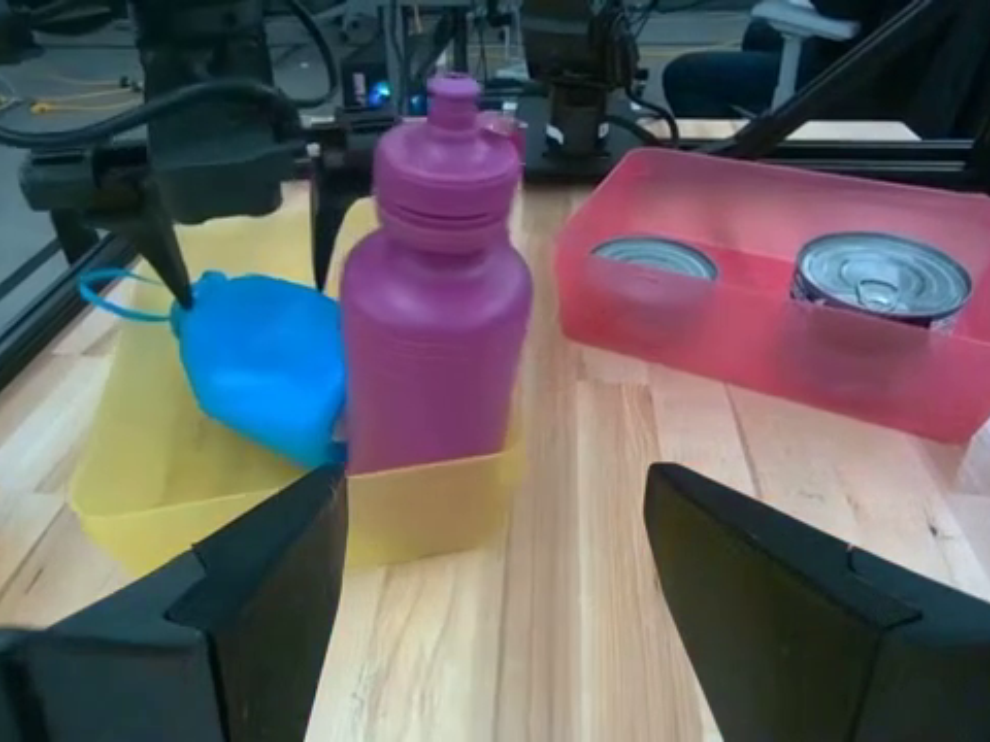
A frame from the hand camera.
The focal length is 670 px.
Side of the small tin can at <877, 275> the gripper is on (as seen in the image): left
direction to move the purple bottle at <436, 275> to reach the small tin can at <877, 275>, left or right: right
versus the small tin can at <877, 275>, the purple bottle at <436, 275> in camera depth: closer
